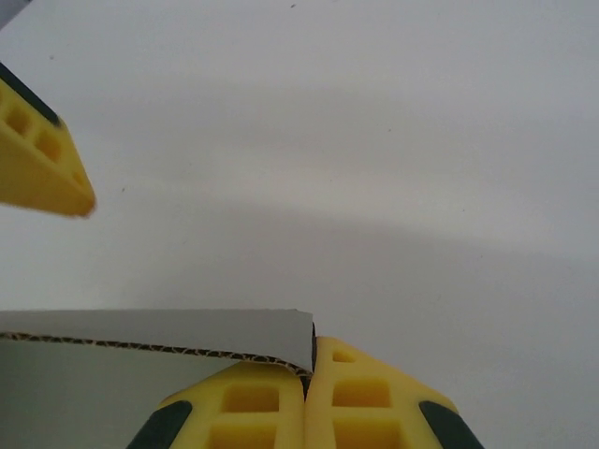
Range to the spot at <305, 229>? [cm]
24.0 cm
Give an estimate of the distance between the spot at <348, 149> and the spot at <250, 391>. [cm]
21.8 cm
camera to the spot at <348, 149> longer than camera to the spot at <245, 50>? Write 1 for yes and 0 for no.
0
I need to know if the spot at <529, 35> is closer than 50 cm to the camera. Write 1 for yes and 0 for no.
1
